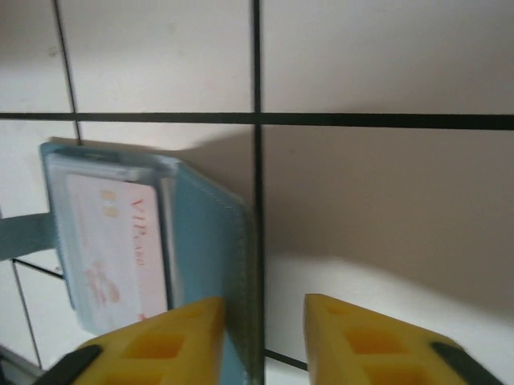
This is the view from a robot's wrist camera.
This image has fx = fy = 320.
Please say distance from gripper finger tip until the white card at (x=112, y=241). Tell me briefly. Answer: About 8.9 cm from the white card at (x=112, y=241).
